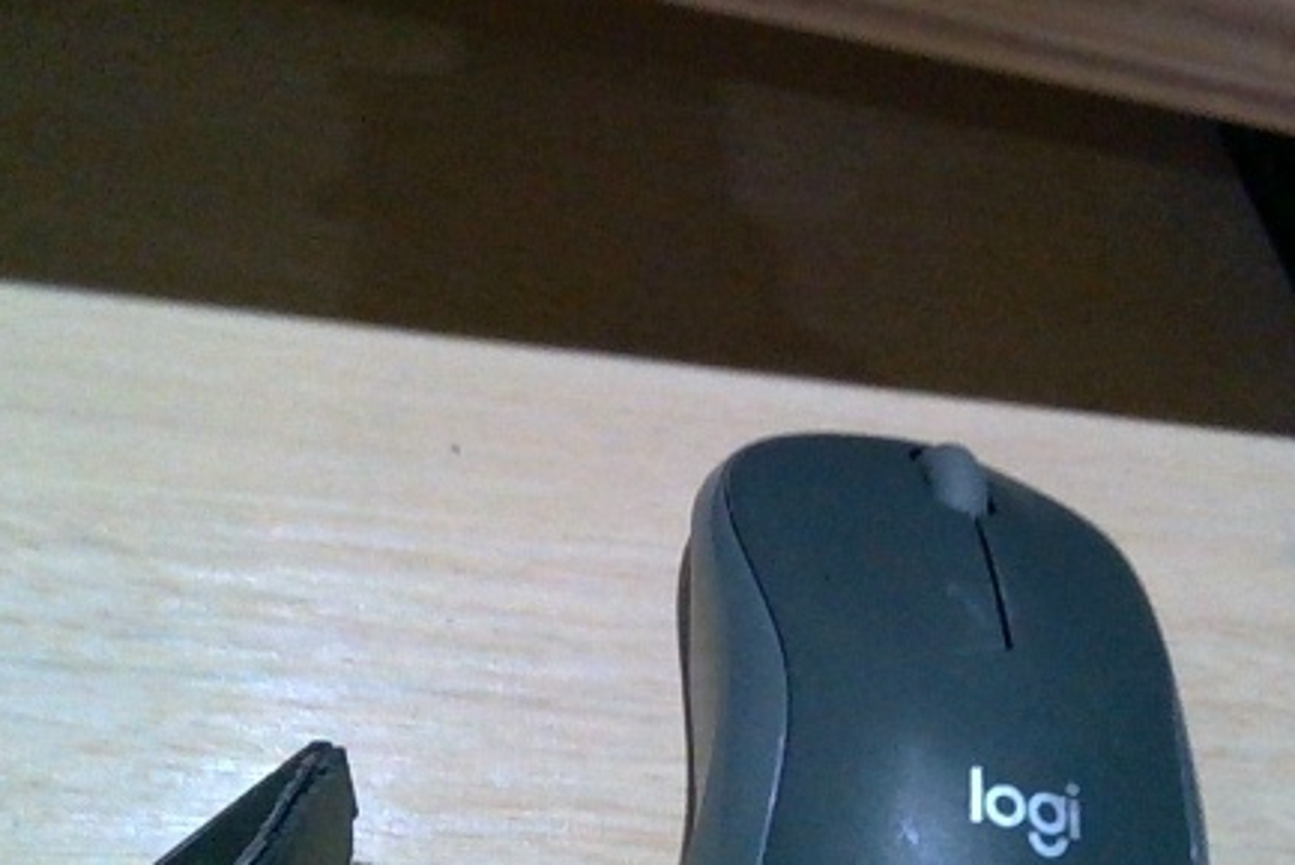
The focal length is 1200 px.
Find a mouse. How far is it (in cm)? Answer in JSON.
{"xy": [940, 839], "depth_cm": 11.0}
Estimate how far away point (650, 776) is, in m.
0.144
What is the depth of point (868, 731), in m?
0.117
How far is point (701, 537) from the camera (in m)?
0.142
